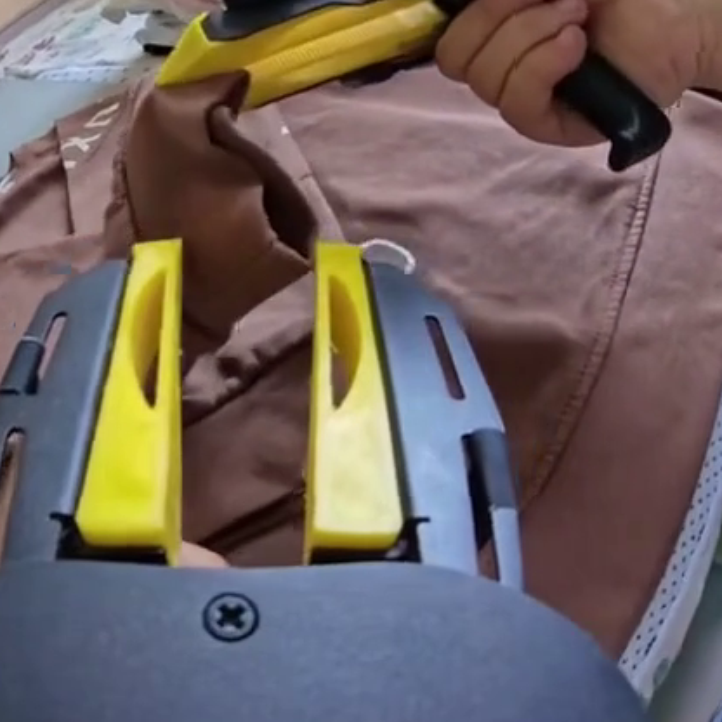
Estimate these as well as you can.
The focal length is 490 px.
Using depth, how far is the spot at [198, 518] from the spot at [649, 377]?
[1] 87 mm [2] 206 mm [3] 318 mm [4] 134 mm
2
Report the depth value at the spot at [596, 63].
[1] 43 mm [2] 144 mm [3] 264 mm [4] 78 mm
2
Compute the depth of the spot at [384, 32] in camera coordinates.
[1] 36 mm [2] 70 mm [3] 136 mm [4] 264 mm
3
